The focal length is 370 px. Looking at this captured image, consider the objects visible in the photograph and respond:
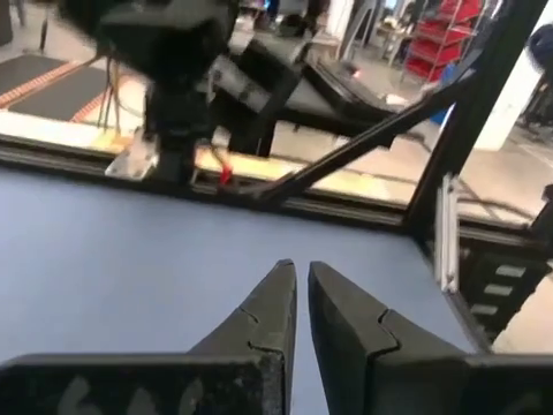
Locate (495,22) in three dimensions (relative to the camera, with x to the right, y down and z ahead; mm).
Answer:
(237, -200, 405)

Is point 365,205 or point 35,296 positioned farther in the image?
point 365,205

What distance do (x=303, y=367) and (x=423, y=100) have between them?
347 mm

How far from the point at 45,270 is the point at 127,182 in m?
0.17

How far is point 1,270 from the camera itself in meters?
0.34

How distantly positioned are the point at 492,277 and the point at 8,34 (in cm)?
441.8

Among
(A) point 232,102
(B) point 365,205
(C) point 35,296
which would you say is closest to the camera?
(A) point 232,102

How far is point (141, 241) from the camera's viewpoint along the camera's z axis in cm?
41.7

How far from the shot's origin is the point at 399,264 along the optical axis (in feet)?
1.61

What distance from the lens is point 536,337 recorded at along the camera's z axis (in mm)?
1671

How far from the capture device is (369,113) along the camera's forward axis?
0.78 metres

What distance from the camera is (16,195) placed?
43.6 cm

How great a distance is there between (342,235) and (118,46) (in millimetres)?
400

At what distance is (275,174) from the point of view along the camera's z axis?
0.61 meters

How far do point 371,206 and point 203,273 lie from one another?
0.29 meters

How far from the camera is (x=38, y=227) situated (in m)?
0.40

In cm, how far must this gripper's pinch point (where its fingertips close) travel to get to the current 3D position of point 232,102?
17.3

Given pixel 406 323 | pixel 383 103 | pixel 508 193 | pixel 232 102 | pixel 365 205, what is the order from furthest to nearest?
pixel 508 193, pixel 383 103, pixel 365 205, pixel 232 102, pixel 406 323

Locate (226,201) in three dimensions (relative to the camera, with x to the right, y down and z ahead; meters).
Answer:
(-0.069, -0.009, 0.512)

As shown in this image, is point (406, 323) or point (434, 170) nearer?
point (406, 323)

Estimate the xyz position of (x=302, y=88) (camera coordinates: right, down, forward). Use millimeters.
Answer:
(63, -291, 916)

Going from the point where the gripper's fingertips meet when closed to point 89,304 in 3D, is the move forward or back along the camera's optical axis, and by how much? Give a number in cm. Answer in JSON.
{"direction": "forward", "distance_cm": 22.0}

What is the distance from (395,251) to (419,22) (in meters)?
4.34

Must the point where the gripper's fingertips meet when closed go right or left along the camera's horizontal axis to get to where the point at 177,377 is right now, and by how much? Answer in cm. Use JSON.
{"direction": "left", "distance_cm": 1.7}

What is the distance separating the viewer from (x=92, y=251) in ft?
1.27

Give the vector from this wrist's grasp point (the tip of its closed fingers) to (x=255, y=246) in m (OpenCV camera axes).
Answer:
(-0.034, 0.027, 0.345)

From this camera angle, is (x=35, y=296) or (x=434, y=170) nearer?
(x=35, y=296)
